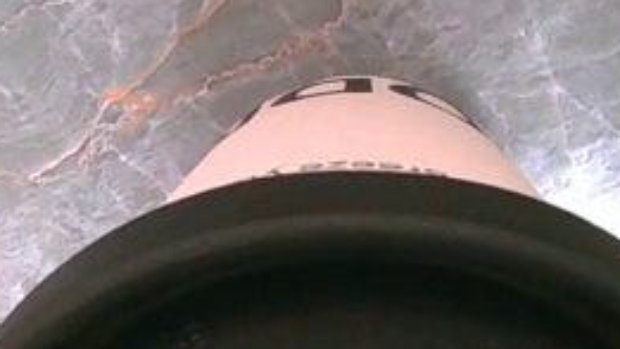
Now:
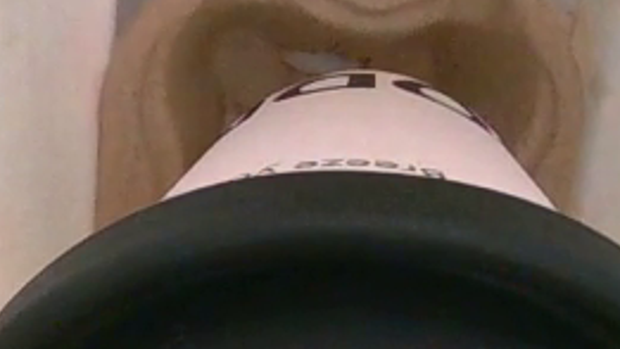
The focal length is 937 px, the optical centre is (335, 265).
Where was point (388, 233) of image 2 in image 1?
moved
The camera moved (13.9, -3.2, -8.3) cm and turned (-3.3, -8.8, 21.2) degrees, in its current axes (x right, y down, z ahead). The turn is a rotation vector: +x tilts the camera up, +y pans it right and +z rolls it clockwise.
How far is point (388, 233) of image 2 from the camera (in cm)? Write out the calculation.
Match in image 1: it moved, so can't triangulate
Depth by eye ≈ 7.5 cm
